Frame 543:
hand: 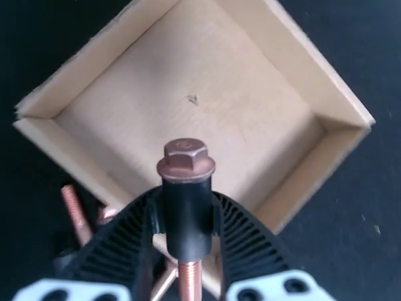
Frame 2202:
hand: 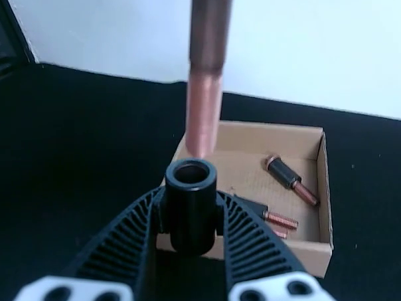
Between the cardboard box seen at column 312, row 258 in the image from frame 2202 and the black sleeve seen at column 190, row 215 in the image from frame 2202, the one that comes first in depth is the black sleeve.
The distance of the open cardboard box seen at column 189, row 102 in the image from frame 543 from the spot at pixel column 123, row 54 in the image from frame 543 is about 5.6 centimeters.
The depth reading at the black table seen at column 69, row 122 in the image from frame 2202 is 46.3 centimeters.
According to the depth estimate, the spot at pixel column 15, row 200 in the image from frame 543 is 20.4 centimeters from the camera.
